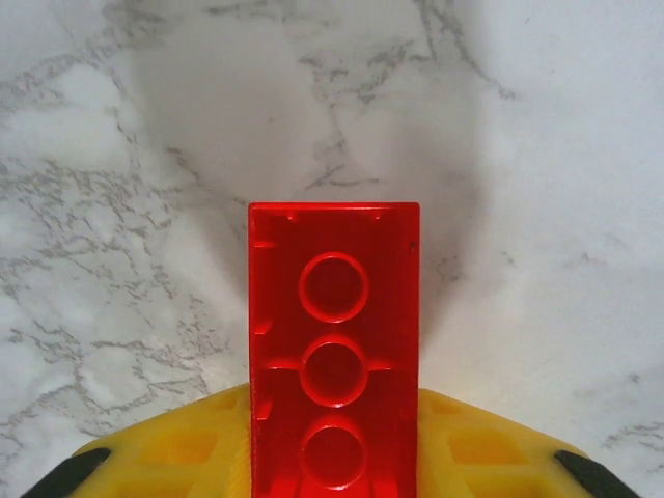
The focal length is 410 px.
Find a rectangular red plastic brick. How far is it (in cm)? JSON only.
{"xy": [335, 267], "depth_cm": 7.4}
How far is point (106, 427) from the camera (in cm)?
10.7
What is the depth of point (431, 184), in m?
0.10
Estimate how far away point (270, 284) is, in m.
0.07
